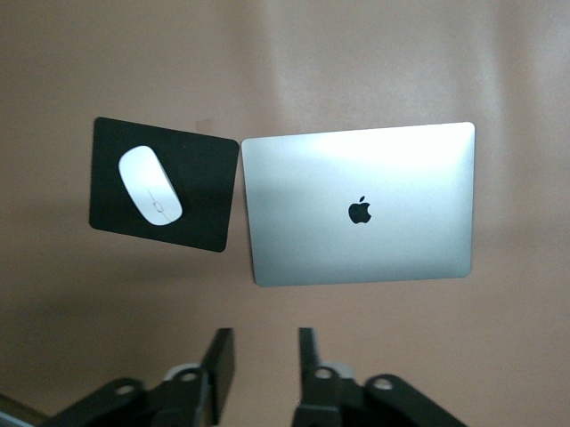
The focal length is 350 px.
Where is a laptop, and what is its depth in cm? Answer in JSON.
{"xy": [370, 205], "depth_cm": 46.8}
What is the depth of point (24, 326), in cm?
54.9
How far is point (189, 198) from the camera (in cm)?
48.7
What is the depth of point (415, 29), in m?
0.42
